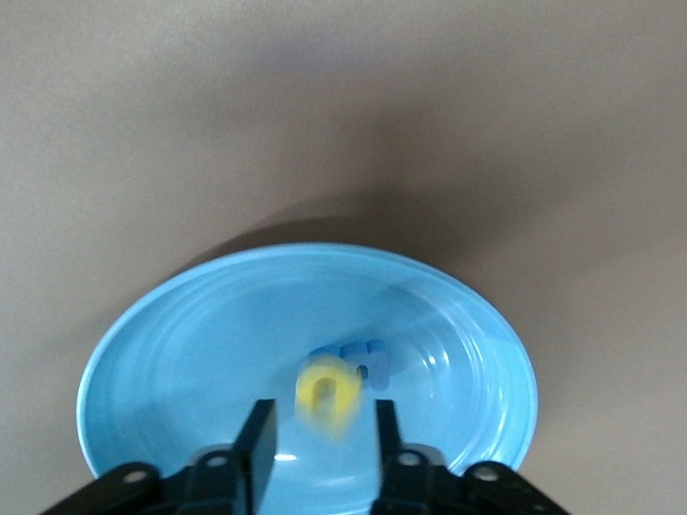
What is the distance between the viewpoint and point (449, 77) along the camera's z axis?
153 millimetres

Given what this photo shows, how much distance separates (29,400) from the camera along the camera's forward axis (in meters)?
0.206

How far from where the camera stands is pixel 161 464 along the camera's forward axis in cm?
21.0

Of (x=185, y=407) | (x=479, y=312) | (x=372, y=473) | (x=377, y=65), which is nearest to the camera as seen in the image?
(x=377, y=65)

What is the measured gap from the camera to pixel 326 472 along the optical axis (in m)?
0.229

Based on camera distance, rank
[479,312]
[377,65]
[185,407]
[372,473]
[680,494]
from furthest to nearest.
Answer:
1. [680,494]
2. [372,473]
3. [185,407]
4. [479,312]
5. [377,65]

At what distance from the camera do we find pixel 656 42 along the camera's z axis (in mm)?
152

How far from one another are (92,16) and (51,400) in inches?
6.70

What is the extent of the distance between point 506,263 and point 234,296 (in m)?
0.116

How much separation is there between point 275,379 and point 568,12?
0.607ft

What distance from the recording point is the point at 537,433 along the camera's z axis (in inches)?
9.24

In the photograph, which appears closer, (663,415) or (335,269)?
(335,269)

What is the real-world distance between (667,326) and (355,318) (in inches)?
6.08

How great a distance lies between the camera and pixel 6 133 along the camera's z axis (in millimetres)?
154

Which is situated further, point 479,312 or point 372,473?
point 372,473

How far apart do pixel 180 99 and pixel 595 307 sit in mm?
197

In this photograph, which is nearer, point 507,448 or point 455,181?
point 455,181

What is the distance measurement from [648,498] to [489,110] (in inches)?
10.55

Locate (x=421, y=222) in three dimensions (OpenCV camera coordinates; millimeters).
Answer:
(32, -14, 177)

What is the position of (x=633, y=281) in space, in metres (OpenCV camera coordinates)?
(0.133, 0.011, 0.196)

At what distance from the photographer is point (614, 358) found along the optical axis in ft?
0.705

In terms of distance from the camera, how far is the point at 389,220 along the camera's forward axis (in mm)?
176

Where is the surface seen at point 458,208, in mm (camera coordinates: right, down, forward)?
(47, -20, 175)
